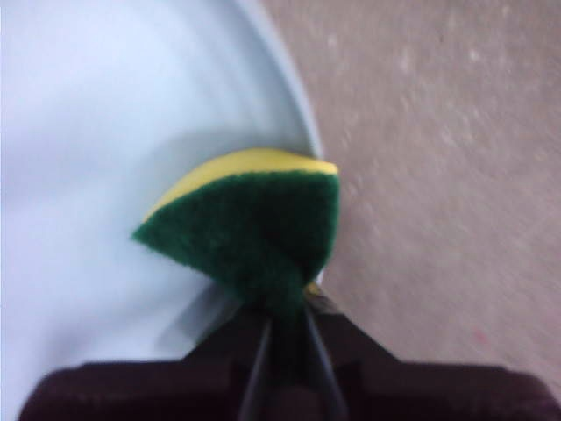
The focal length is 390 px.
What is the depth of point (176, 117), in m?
0.16
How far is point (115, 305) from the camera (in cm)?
16.1
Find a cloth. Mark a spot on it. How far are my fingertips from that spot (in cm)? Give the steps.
Where the fingertips would meet: pixel (287, 285), depth ≈ 13.4 cm
Cloth: pixel (255, 228), depth ≈ 12.7 cm
Ahead = object depth − fingertip depth = 12.7 − 13.4 = -0.7 cm
Right of the fingertips ≈ -1.0 cm
Down from the fingertips ≈ -2.0 cm
Straight-line distance = √(ahead² + right² + down²) = √((-0.7)² + (-1.0)² + (-2.0)²) = 2.3 cm
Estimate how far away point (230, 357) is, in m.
0.08
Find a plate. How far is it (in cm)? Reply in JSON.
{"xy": [88, 175], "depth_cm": 15.2}
